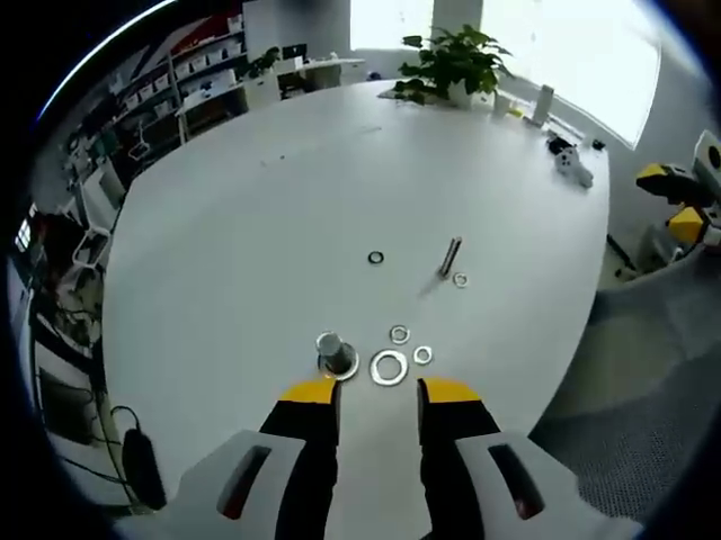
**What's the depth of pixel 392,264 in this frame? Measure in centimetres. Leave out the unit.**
27.3

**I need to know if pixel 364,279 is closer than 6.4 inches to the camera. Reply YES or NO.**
NO

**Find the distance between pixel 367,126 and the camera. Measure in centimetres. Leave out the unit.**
52.0

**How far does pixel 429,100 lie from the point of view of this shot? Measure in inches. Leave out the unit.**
25.8

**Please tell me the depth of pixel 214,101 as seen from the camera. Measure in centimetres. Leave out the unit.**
256.4

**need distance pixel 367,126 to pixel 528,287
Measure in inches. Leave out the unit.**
20.3

